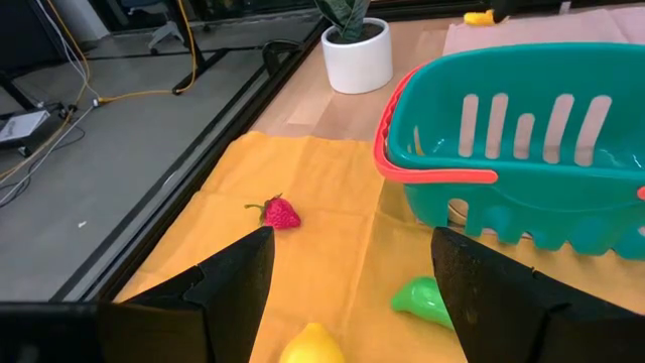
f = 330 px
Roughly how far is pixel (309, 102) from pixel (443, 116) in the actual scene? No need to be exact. 216 mm
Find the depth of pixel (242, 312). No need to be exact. 77 mm
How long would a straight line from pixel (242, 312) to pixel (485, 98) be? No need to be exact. 310 mm
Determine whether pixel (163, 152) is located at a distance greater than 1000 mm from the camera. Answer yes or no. yes
